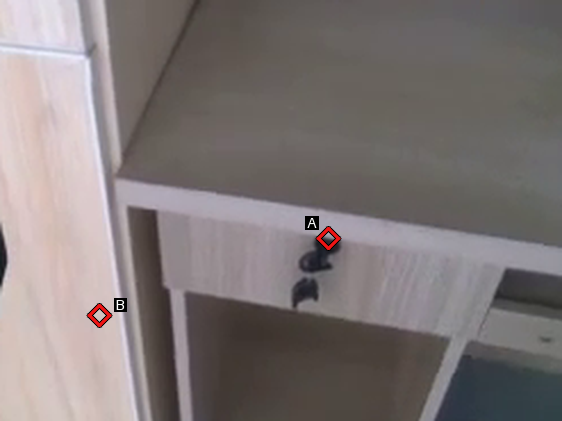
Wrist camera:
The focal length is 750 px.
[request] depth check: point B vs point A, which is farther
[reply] point B
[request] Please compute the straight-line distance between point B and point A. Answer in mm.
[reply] 237 mm
